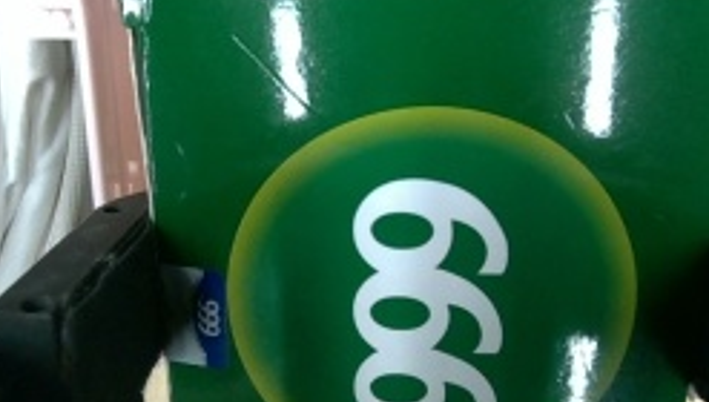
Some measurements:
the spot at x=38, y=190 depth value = 0.342m
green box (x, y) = x=440, y=256
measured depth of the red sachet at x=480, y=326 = Not found
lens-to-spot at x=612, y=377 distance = 0.083m
